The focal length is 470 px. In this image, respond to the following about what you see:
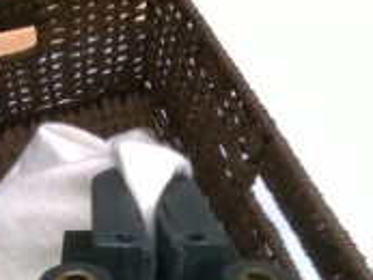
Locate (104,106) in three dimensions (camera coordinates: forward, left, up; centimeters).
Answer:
(37.1, 6.6, 2.7)

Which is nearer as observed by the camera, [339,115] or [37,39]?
[37,39]

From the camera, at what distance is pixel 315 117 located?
40.8cm

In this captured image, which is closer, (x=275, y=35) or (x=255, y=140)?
(x=255, y=140)

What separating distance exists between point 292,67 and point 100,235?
1.255 ft

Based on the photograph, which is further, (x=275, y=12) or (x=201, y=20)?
(x=275, y=12)

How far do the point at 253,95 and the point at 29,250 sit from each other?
16.6 cm

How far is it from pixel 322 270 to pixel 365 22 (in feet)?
1.078

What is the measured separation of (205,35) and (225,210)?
10.8cm

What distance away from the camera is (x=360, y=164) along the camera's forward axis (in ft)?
1.268

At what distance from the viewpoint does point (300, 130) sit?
398mm

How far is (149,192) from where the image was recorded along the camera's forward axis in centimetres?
9.5

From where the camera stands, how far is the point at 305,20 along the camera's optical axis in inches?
18.84

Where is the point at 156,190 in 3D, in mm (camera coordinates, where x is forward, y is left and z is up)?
(96, 6, -10)

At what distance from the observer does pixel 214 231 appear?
0.272 feet

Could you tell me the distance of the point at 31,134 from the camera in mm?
348

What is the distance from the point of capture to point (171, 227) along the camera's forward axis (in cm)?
8.5
